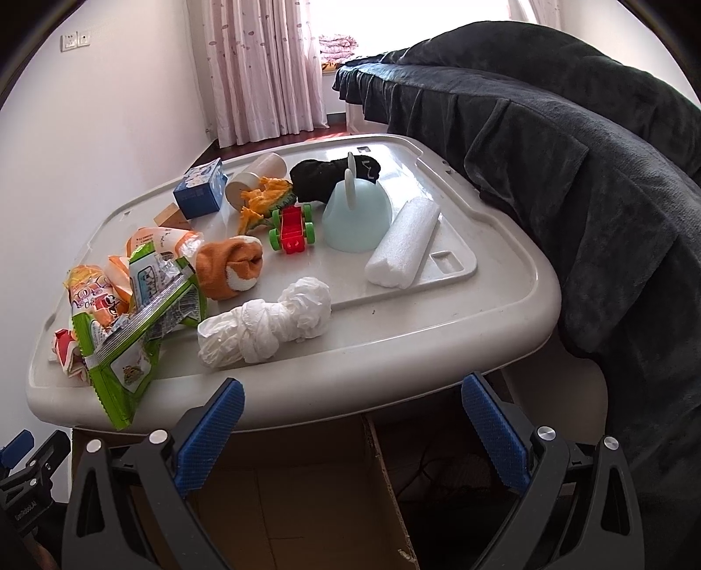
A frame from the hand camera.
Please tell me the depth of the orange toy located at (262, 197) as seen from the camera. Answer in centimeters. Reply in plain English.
The distance between the camera and the orange toy located at (262, 197) comes out to 25.9 centimeters.

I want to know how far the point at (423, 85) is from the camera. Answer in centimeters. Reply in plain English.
The estimated depth of the point at (423, 85) from the camera is 34.8 centimeters.

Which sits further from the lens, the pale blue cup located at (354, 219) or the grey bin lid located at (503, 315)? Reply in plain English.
Out of the grey bin lid located at (503, 315) and the pale blue cup located at (354, 219), the one further from the camera is the pale blue cup.

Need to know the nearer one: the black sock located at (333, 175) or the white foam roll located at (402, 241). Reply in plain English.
Of the black sock located at (333, 175) and the white foam roll located at (402, 241), nearest the camera position is the white foam roll.

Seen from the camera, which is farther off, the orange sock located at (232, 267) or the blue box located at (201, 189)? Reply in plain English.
Comparing the orange sock located at (232, 267) with the blue box located at (201, 189), the object at greater depth is the blue box.

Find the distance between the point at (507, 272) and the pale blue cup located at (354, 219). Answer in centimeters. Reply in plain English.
The real-world distance between the point at (507, 272) and the pale blue cup located at (354, 219) is approximately 14.2 centimeters.

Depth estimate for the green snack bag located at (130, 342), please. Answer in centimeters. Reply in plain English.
The camera sees the green snack bag located at (130, 342) at a depth of 11.5 centimeters.

